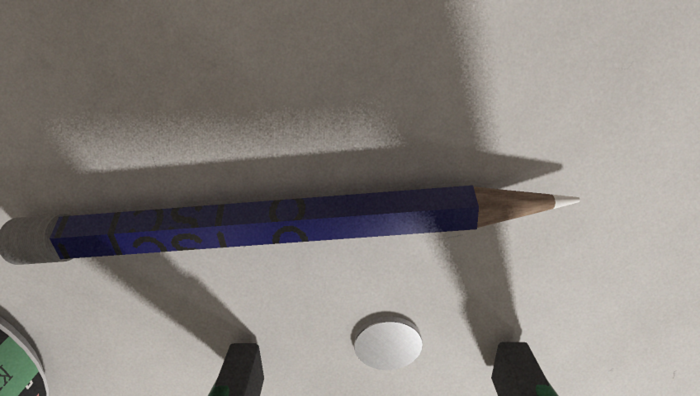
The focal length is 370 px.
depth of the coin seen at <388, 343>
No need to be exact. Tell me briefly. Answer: Estimated at 0.10 m.
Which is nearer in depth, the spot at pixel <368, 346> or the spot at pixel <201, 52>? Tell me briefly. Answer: Going with the spot at pixel <201, 52>.
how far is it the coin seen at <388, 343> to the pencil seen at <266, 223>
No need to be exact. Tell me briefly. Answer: My estimate is 0.05 m.
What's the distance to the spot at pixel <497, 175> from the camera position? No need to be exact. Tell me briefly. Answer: Roughly 0.08 m from the viewpoint.
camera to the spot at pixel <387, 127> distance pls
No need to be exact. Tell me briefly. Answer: Somewhere near 0.08 m.
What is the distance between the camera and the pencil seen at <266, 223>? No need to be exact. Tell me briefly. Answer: About 0.08 m from the camera.
